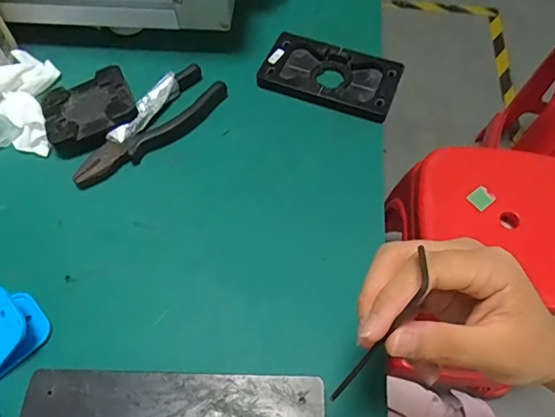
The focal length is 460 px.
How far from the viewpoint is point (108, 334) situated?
1.057 feet

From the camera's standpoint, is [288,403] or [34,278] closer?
[288,403]

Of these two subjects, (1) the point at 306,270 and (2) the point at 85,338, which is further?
(1) the point at 306,270

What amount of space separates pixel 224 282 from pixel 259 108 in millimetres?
174

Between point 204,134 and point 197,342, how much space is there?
191 millimetres

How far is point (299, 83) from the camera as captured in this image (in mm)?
435

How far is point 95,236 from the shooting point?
0.37 meters

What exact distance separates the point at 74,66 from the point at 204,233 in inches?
9.37

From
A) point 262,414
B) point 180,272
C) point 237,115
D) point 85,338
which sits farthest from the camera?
point 237,115

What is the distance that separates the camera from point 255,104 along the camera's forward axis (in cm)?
43.9

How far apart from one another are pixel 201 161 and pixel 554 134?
3.137ft

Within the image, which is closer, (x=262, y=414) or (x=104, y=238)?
(x=262, y=414)

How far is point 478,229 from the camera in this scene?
69.9cm

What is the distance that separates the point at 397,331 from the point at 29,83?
0.41m

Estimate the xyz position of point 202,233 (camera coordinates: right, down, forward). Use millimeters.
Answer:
(-61, 20, 372)

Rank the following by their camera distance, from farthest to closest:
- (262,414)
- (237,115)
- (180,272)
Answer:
(237,115), (180,272), (262,414)

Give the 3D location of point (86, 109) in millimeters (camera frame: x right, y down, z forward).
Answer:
(-174, -90, 421)

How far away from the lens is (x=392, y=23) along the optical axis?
1552mm

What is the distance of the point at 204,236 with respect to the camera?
1.215 ft

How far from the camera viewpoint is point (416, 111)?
5.058 ft

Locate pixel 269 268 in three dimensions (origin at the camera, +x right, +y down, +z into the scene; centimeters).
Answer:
(-0.6, 4.6, 35.8)

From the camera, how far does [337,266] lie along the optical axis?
0.36m
